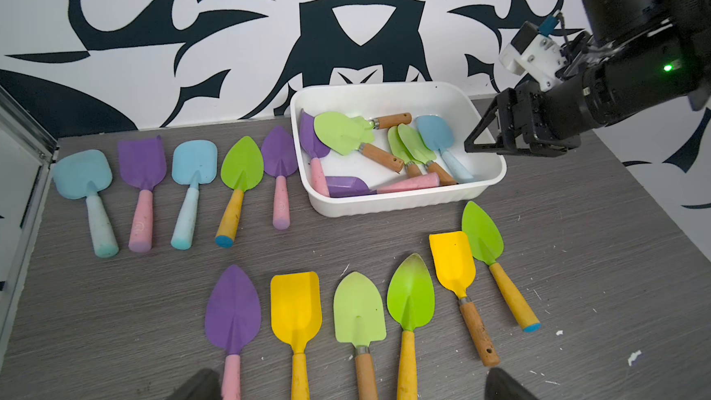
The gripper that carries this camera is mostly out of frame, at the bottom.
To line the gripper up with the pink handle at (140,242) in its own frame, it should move 28.4 centimeters left and 9.6 centimeters down.
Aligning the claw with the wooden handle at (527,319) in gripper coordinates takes 25.2 centimeters right and 18.6 centimeters down.
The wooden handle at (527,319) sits 38.6 centimeters from the gripper's fingertips.
